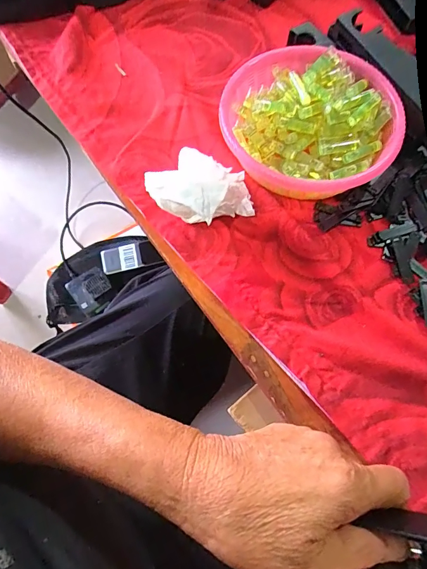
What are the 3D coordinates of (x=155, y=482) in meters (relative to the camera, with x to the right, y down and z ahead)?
(-0.030, 0.101, 0.193)

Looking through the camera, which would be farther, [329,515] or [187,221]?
[187,221]

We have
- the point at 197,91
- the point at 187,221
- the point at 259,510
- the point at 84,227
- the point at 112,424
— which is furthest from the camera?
the point at 84,227

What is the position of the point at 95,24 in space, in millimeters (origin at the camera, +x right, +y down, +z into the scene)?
(-142, -313, 453)

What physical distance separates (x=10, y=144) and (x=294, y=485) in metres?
1.13

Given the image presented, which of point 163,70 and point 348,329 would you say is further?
point 163,70

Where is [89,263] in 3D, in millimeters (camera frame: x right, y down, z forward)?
(-240, -41, 728)

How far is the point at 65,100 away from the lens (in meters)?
0.41

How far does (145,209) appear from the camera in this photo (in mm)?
368

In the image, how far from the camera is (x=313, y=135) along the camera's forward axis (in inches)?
14.55

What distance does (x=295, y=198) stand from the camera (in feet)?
1.21

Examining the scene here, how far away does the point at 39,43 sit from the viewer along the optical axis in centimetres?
45.0

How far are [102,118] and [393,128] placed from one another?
29.9cm

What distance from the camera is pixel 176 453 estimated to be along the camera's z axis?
0.20 metres

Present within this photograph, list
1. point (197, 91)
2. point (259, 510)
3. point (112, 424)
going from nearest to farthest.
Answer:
1. point (259, 510)
2. point (112, 424)
3. point (197, 91)

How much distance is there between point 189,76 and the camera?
1.419 feet

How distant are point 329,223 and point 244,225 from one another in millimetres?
82

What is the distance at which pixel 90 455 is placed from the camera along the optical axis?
0.20 metres

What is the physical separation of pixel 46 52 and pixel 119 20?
0.10 m

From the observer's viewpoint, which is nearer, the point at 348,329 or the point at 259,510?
the point at 259,510

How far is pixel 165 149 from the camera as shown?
0.40 metres

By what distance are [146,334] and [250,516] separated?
0.25m

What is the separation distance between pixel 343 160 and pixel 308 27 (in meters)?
0.19
